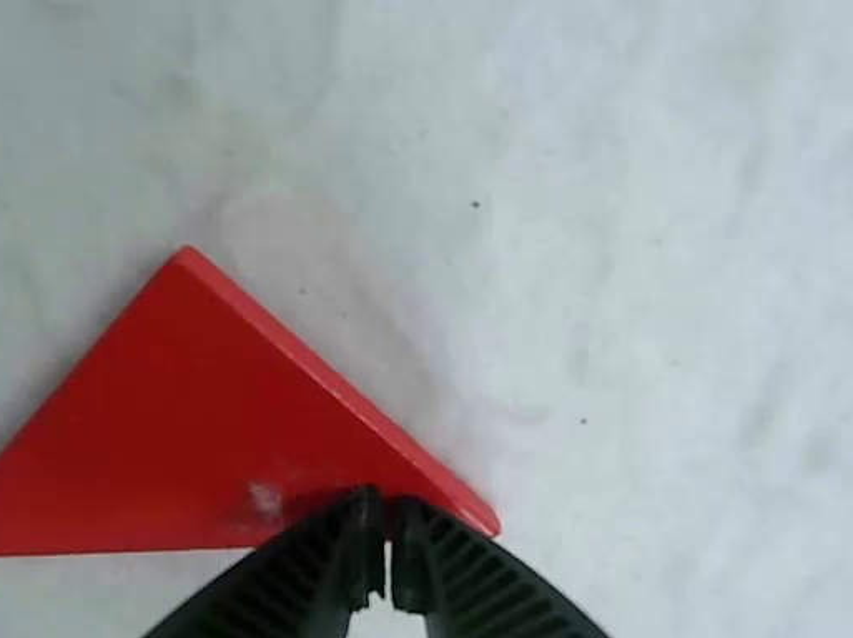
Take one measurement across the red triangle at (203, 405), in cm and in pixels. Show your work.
True size ≈ 5.0 cm
Edge pixels: (197, 251), (210, 549)
Size in pixels = sqrt((210 - 197)^2 + (549 - 251)^2) = 298 px
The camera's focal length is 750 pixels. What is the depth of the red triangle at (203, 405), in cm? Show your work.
Distance from the camera = focal length * true size / size in pixels = 750 * 5.0 / 298 = 12.6 cm
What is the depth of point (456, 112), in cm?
11.2
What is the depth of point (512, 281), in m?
0.120
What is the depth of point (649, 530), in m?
0.134
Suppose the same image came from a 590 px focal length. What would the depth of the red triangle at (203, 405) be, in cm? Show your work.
Distance from the camera = focal length * true size / size in pixels = 590 * 5.0 / 298 = 9.9 cm
